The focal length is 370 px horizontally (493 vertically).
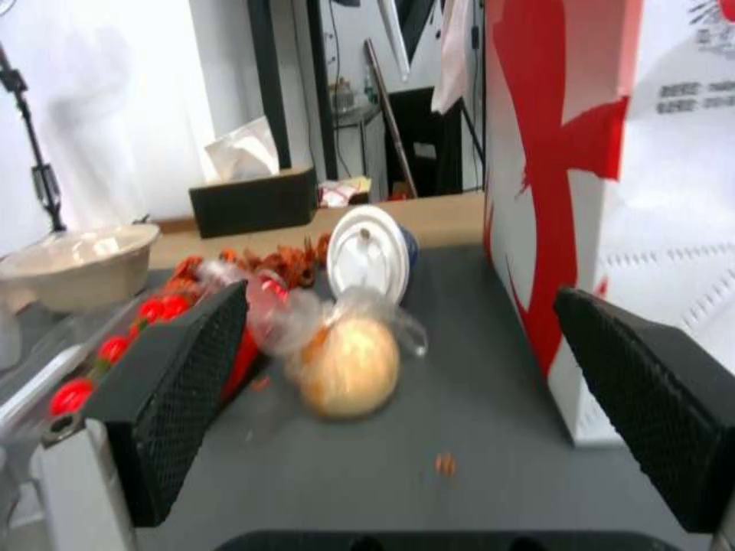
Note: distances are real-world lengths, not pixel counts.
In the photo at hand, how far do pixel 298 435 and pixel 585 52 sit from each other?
264 millimetres

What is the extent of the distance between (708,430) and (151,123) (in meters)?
0.895

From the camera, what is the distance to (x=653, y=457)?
0.273 feet

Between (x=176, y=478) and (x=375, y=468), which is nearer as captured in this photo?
(x=176, y=478)

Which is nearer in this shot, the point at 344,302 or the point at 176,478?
the point at 176,478

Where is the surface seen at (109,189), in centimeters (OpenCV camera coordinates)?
(-60.7, -15.3, 86.1)

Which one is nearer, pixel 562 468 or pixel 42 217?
pixel 562 468

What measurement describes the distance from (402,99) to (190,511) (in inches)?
101.07

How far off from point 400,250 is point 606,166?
0.210m

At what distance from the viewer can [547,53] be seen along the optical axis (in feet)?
0.762

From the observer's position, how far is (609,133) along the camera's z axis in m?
0.186

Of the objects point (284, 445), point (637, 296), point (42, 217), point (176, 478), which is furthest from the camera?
point (42, 217)

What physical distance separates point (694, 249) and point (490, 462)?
148 mm

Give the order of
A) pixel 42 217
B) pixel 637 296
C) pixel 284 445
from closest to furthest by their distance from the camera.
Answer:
pixel 637 296 → pixel 284 445 → pixel 42 217

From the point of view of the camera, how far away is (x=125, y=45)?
75.6 cm

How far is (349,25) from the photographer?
2.456 metres

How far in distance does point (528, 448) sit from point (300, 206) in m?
0.557

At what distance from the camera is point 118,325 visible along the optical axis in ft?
1.389

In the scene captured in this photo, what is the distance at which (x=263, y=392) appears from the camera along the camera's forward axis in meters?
0.332

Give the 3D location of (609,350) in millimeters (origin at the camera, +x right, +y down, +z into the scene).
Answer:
(63, 15, 96)

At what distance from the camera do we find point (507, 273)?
0.350m

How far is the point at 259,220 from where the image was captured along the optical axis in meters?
0.724

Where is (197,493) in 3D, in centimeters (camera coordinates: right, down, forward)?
(-11.7, 11.2, 25.4)
